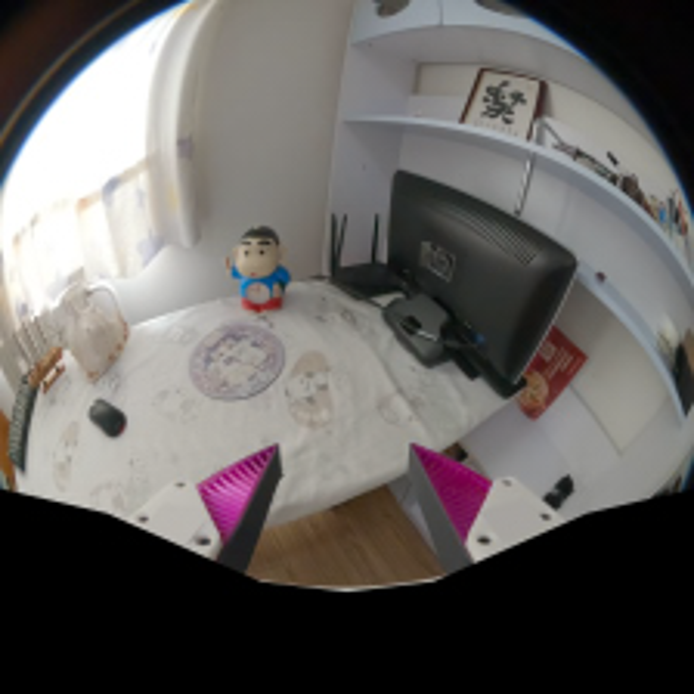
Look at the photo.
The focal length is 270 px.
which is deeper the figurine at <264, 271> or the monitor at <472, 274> The figurine
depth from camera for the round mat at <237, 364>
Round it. 0.56 metres
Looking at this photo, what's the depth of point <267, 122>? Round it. 0.59 metres
